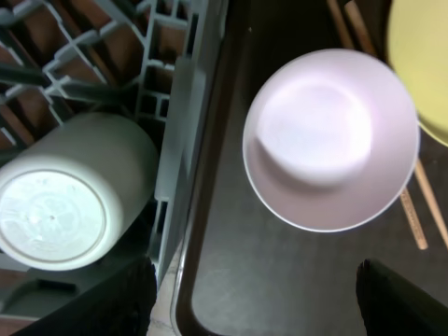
Q1. In this gripper-camera shot, is the white bowl at (330,134) positioned within 3 inches of the fingertips, measured point to point? Answer yes or no.
A1. no

Q2. Is moving the gripper left a move toward the black tray at (266,276)? Answer yes or no.
A2. no

Q3. With respect to the white bowl at (330,134), does the black tray at (266,276) appear down or up in the frame?
A3. down

Q4. Is a 2 inches forward movement of the gripper going to overshoot the black tray at (266,276) with the fingertips? Answer yes or no.
A4. no

